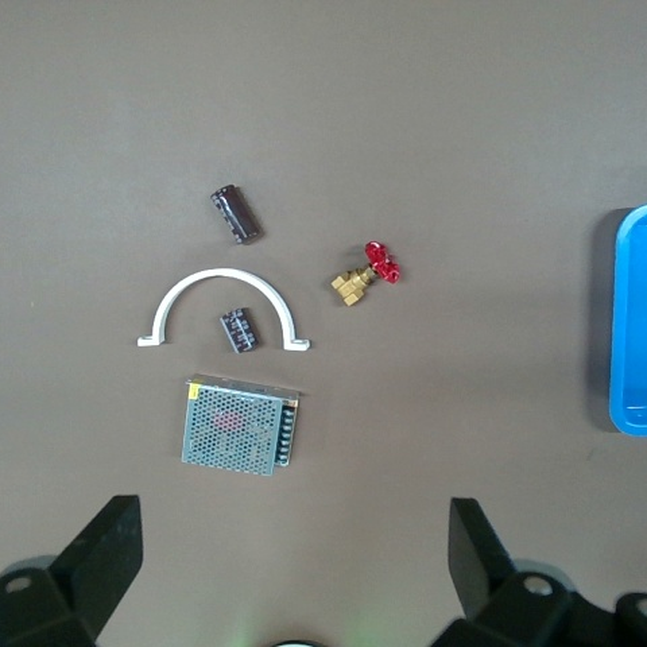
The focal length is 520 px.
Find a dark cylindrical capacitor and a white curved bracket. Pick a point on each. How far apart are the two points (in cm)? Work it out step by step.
Dark cylindrical capacitor: pixel (229, 201), depth: about 58.1 cm
White curved bracket: pixel (289, 333), depth: about 60.6 cm
Difference across the image: about 16.0 cm
Depth difference = 60.6 - 58.1 = 2.5 cm
Distance = sqrt(difference across the image^2 + depth difference^2) = sqrt(16.0^2 + 2.5^2) = 16.2 cm
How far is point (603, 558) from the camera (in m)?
0.663
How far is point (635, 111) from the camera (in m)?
0.567
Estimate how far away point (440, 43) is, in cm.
56.2
